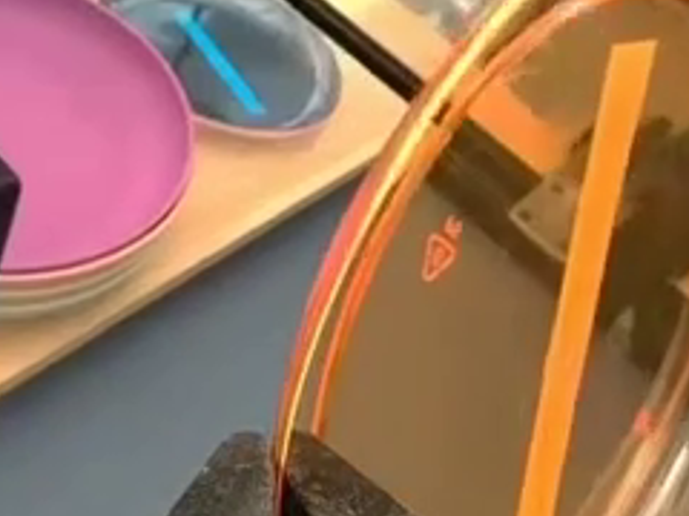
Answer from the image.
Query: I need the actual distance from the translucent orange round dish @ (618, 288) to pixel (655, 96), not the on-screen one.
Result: Just about 3.5 cm.
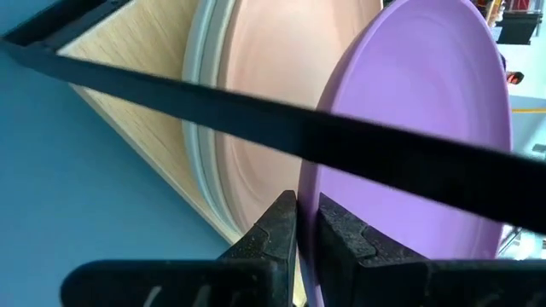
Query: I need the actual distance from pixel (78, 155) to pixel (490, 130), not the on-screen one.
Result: Just about 24.2 cm.
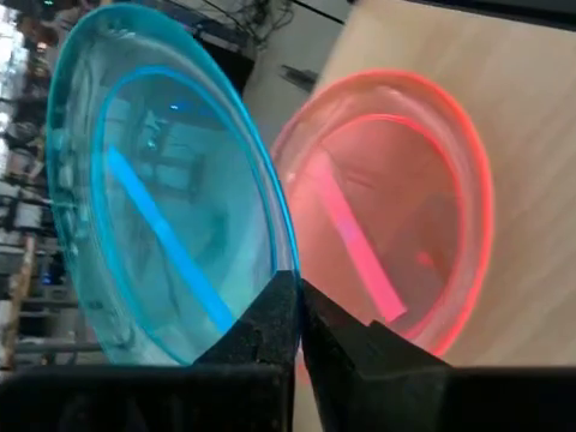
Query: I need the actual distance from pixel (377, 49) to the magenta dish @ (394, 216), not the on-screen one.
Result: Just about 9.1 cm.
